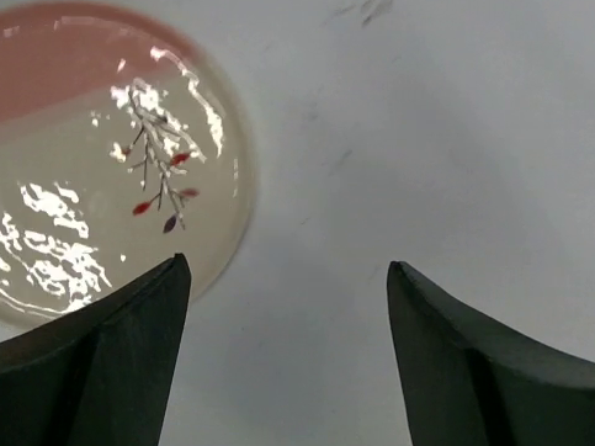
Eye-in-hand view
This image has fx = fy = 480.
- Which way to the plate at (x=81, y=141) from the tool tip, left or right?
- Left.
- Would a 0.35 meters advance of the TCP along its approach vector fall short of the plate? (yes/no)
- No.
